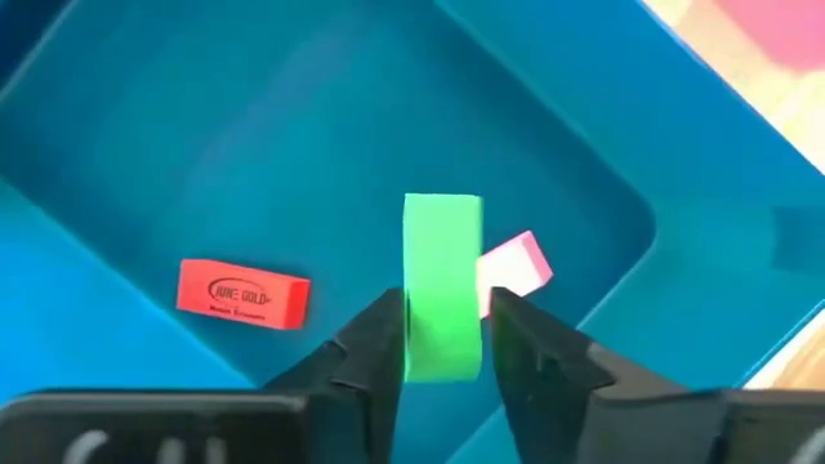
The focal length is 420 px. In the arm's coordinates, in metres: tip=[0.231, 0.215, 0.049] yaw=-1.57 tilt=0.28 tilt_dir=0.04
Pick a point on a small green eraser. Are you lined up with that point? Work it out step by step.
Small green eraser: pixel (442, 217)
Going straight down, the gripper lands at: (454, 308)
Error right in the picture ≈ -0.003 m
Error up in the picture ≈ 0.024 m
Picture right, in the arm's axes = (cos(yaw), sin(yaw)) = (cos(-1.57), sin(-1.57)) = (0.001, -1.000)
Picture up, in the arm's axes = (-sin(yaw), cos(yaw)) = (1.000, 0.001)
Move = error right × picture right + error up × picture up = -0.003 × (0.001, -1.000) + 0.024 × (1.000, 0.001) = (0.024, 0.003) m
New position = tip + move = (0.231, 0.215) + (0.024, 0.003) = (0.255, 0.218) m
Distance to move = √(0.024² + 0.003²) = 0.024 m
Lined up (within 0.02 m)? 0.024 ≥ 0.02, so no
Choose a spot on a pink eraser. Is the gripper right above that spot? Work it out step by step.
Pink eraser: pixel (511, 268)
Going straight down, the gripper lands at: (454, 308)
Error right in the picture ≈ 0.026 m
Error up in the picture ≈ 0.002 m
Picture right, in the arm's axes = (cos(yaw), sin(yaw)) = (cos(-1.57), sin(-1.57)) = (0.001, -1.000)
Picture up, in the arm's axes = (-sin(yaw), cos(yaw)) = (1.000, 0.001)
Move = error right × picture right + error up × picture up = 0.026 × (0.001, -1.000) + 0.002 × (1.000, 0.001) = (0.002, -0.026) m
New position = tip + move = (0.231, 0.215) + (0.002, -0.026) = (0.233, 0.189) m
Distance to move = √(0.002² + (-0.026)²) = 0.026 m
Lined up (within 0.02 m)? 0.026 ≥ 0.02, so no
